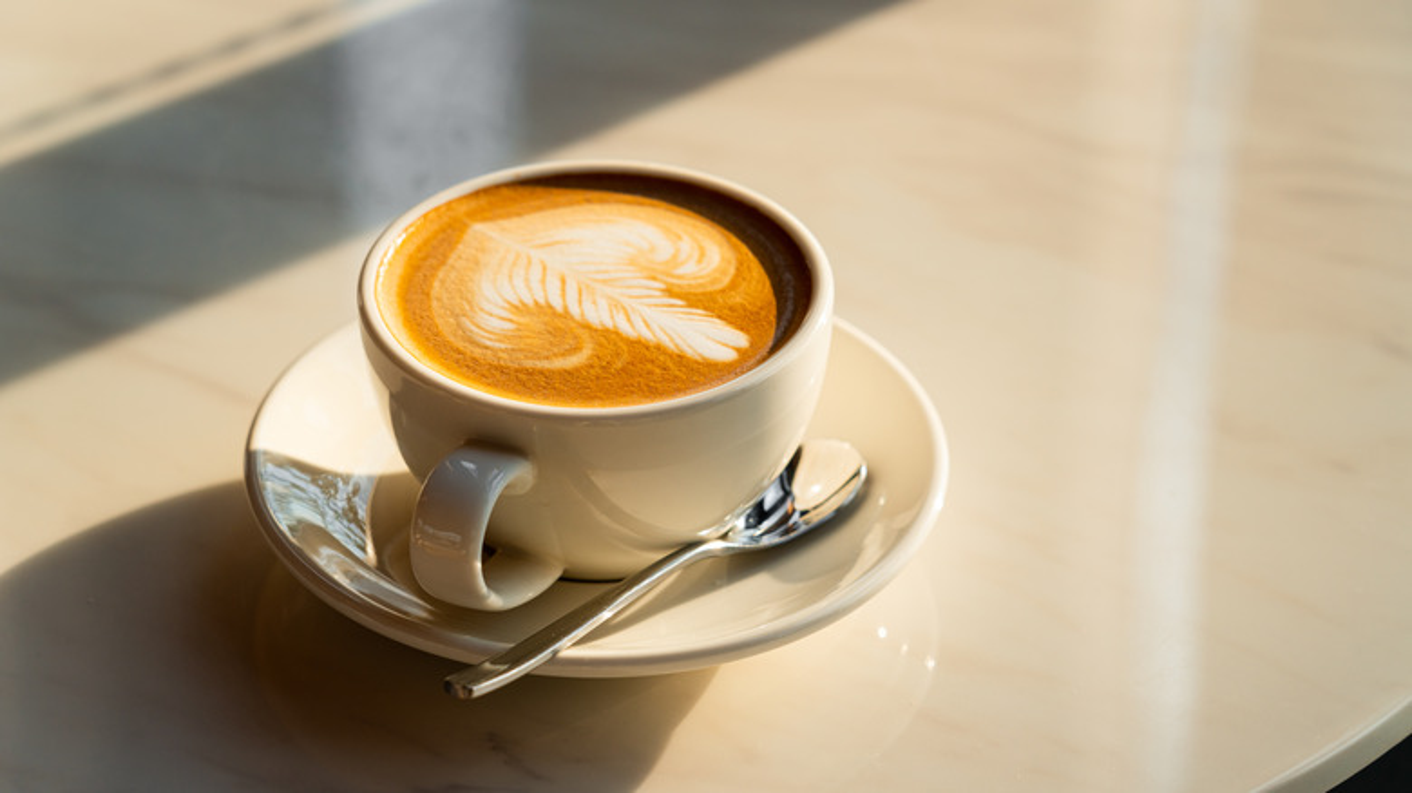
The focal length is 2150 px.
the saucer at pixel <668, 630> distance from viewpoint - 17.4 inches
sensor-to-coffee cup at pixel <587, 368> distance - 17.4 inches
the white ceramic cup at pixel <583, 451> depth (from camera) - 16.7 inches
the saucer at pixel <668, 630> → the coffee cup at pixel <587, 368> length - 2.2 inches
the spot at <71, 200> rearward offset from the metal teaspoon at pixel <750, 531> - 5.5 inches
